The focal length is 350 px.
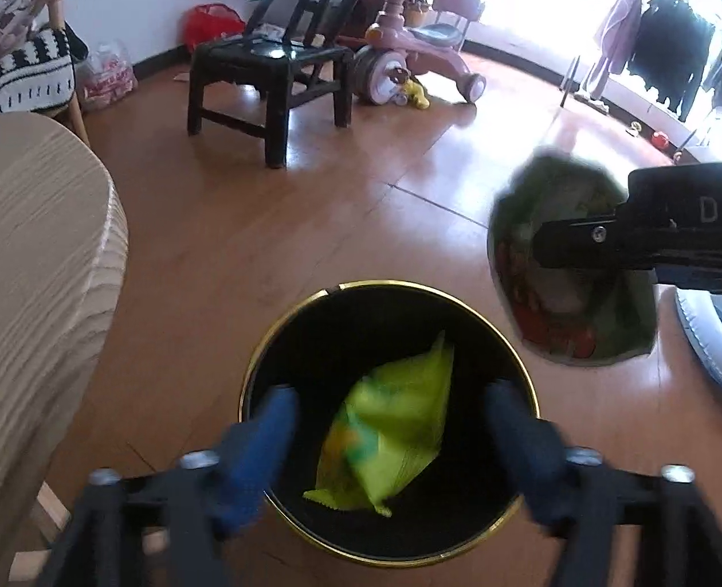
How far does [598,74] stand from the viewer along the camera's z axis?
1.490m

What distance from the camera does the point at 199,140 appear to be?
0.945 metres

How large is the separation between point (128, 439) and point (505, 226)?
58.0 centimetres

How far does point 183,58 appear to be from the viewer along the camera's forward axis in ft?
4.978

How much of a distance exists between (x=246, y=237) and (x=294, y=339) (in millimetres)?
462

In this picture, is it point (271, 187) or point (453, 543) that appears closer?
point (453, 543)

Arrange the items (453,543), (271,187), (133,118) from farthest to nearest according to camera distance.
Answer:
1. (133,118)
2. (271,187)
3. (453,543)

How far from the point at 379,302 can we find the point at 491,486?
0.709 ft

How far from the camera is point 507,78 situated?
195.2cm

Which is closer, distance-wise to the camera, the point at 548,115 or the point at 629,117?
the point at 548,115

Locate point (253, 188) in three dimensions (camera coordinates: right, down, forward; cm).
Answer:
(-26.6, -25.6, 81.0)

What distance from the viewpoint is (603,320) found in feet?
0.383

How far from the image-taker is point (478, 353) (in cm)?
33.5

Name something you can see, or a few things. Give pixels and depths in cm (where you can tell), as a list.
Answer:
- yellow-green wrapper (392,432)
- wood floor (272,226): 73.6 cm

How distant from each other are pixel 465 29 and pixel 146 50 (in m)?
1.605

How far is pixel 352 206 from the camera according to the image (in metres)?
0.803

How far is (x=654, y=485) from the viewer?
5.6 cm

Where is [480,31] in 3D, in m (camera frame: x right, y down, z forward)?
(0.950, -2.212, 2.223)
